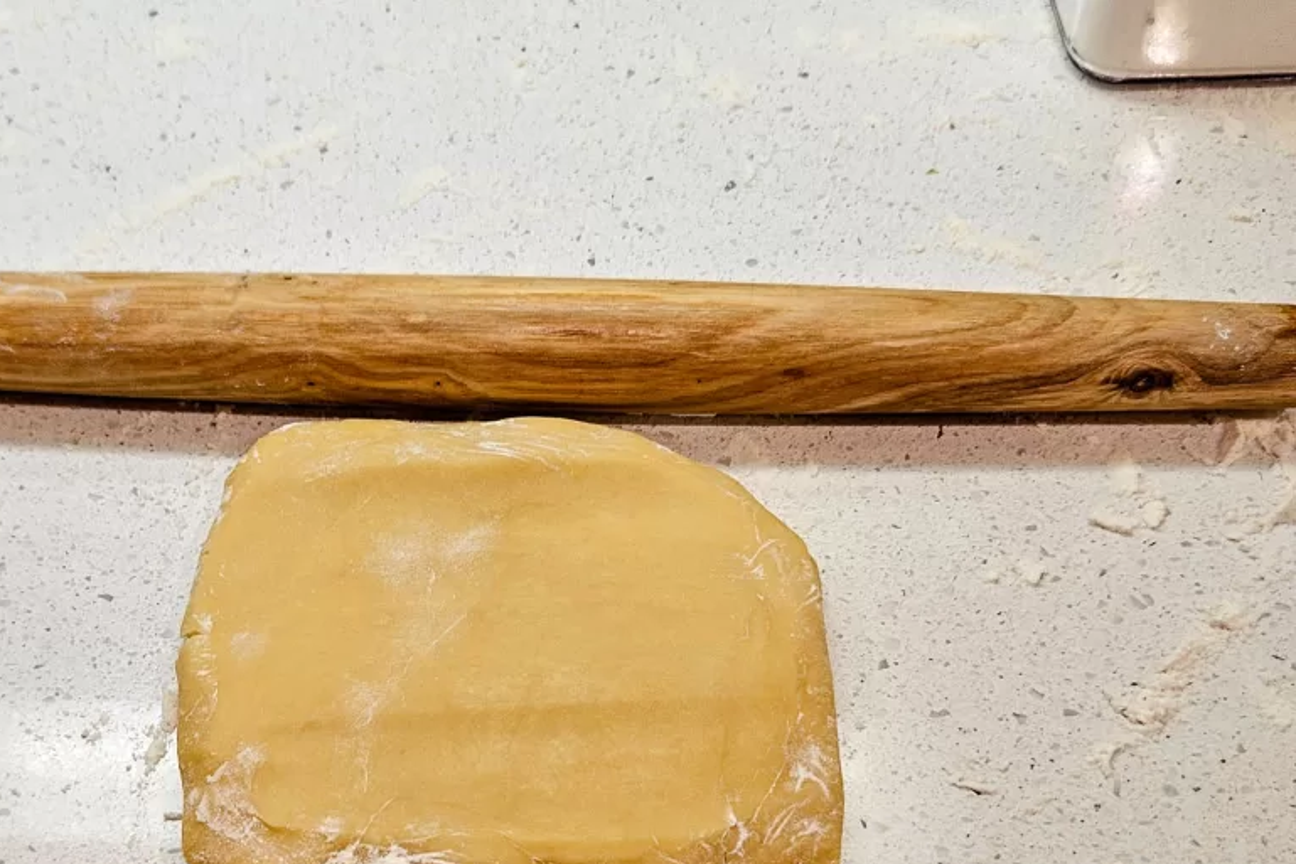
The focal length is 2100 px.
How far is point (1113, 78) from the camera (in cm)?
74.4
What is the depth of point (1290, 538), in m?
0.644
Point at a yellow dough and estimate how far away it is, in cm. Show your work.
Location: (504, 714)
Edges: (184, 647), (836, 787)
Apparent size = √((836 - 184)² + (787 - 647)²) = 667 px
Physical size ≈ 18.5 cm
Distance = focal length · physical size / apparent size = 2100 · 18.5 / 667 = 58.2 cm
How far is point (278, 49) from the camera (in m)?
0.766
